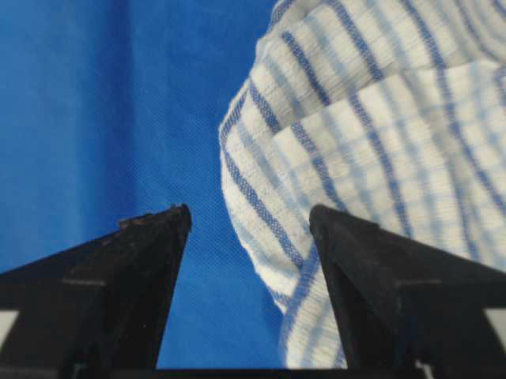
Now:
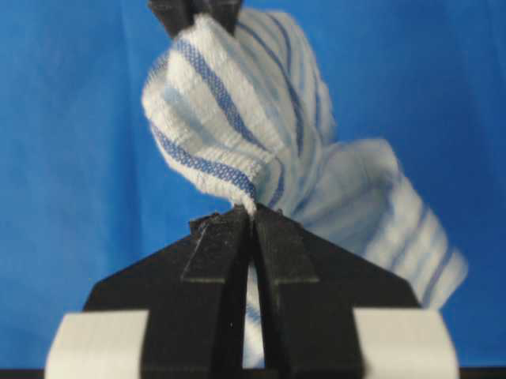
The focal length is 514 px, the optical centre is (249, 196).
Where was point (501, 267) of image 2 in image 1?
out of view
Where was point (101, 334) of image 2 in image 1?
moved
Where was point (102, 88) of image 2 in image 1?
out of view
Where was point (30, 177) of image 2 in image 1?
out of view
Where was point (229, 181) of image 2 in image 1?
moved
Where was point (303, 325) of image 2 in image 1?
on the gripper
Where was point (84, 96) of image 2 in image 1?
out of view
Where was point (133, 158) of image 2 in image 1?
out of view
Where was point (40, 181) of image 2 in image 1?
out of view
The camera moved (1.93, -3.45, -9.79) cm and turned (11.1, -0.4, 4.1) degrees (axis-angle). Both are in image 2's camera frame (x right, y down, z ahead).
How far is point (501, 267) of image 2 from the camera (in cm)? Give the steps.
Match in image 1: out of view, so can't triangulate
Estimated depth ≈ 34.3 cm
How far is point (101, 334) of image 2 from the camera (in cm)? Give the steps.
Match in image 1: it moved, so can't triangulate
Estimated depth ≈ 7.8 cm
